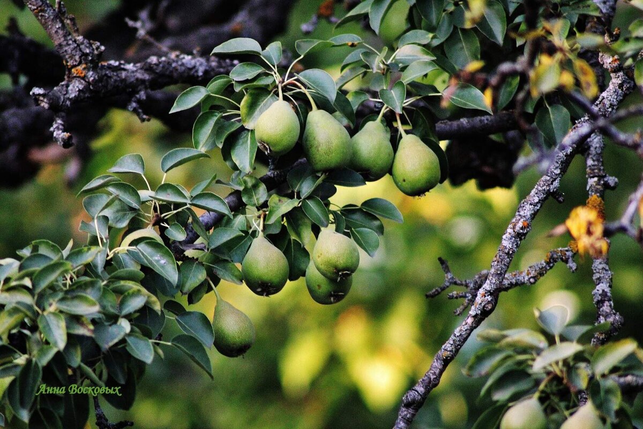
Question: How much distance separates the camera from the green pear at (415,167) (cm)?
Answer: 112.9 cm

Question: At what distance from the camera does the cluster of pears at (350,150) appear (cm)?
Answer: 110.1 cm

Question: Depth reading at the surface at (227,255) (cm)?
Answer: 107.8 cm

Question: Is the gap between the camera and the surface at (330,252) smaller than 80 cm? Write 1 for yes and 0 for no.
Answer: 0

